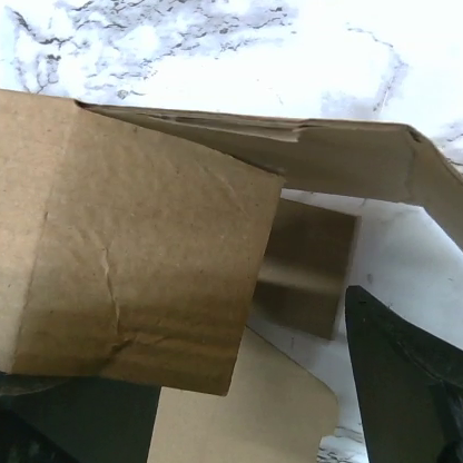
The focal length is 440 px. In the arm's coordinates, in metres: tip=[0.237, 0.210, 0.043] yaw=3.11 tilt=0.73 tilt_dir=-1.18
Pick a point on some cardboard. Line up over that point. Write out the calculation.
Cardboard: pixel (244, 446)
Spot straight below the gripper: (285, 274)
Offset right in the image ~ -0.017 m
Offset up in the image ~ -0.080 m
Image right, in the arm's axes = (cos(yaw), sin(yaw)) = (cos(3.11), sin(3.11)) = (-1.000, 0.032)
Image up, in the arm's axes = (-sin(yaw), cos(yaw)) = (-0.032, -1.000)
Move = offset right * image right + offset up * image up = -0.017 * (-1.000, 0.032) + (-0.080) * (-0.032, -1.000) = (0.020, 0.079) m
Goal = tip + move = (0.237, 0.210) + (0.020, 0.079) = (0.257, 0.289) m
Length of the move = sqrt(0.020**2 + 0.079**2) = 0.081 m
Lined up already (within 0.02 m)? 0.081 >= 0.02, so no
